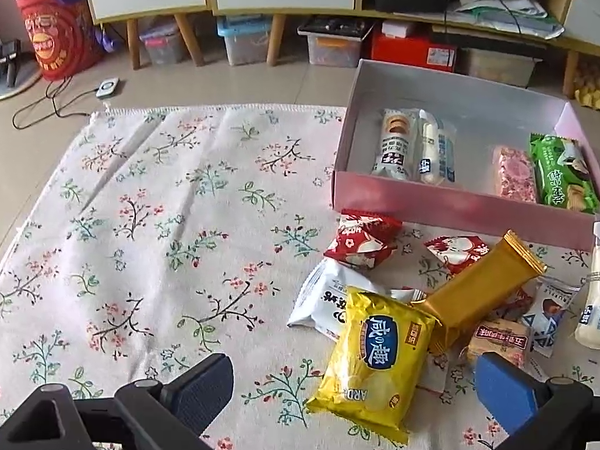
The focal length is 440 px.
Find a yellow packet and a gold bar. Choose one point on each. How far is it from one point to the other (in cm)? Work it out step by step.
Yellow packet: at (377, 357), depth: about 25.5 cm
Gold bar: at (480, 290), depth: about 28.8 cm
Difference across the image: about 8.1 cm
Depth difference = 28.8 - 25.5 = 3.3 cm
Straight-line distance = sqrt(difference across the image^2 + depth difference^2) = sqrt(8.1^2 + 3.3^2) = 8.7 cm
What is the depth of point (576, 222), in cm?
33.5
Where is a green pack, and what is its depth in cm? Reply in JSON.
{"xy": [560, 173], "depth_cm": 35.8}
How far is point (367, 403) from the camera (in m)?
0.244
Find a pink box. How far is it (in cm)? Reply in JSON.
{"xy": [450, 206], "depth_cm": 34.1}
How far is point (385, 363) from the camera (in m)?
0.254
